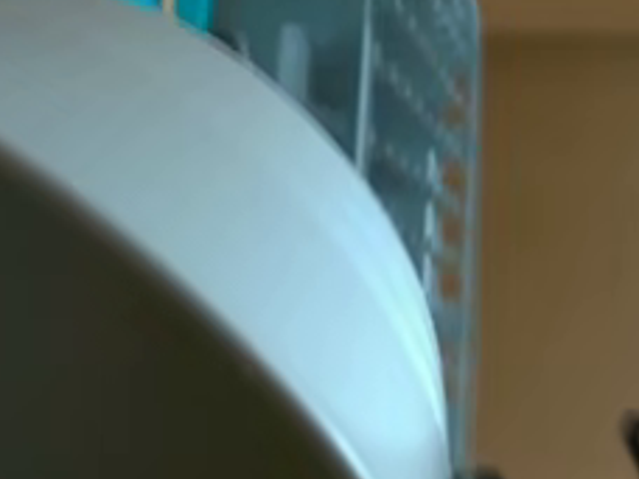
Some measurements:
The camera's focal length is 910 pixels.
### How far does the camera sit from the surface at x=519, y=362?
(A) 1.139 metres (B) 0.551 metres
A

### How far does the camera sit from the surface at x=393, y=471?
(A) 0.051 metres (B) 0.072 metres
B

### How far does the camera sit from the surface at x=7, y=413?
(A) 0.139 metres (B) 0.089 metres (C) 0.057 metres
A

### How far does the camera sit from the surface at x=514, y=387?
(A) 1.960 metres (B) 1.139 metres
B

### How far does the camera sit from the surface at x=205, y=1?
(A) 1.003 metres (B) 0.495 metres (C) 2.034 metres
B

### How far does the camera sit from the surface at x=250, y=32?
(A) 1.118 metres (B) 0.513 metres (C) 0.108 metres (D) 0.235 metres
B

